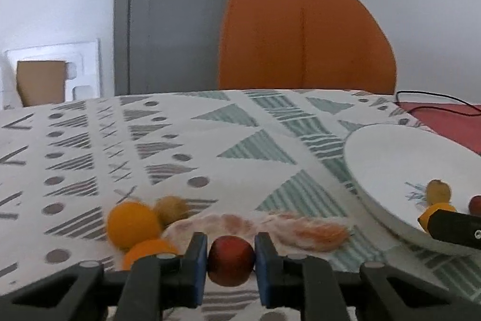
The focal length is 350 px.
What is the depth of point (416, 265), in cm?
24.8
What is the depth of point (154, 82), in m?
1.669
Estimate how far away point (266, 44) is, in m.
0.729
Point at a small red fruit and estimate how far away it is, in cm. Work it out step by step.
Location: (231, 261)
Edges: (231, 235), (231, 287)
Size in pixels = 287 - 235 = 52 px
Physical size ≈ 2.0 cm
Distance = focal length * physical size / size in pixels = 350 * 2.0 / 52 = 13.5 cm
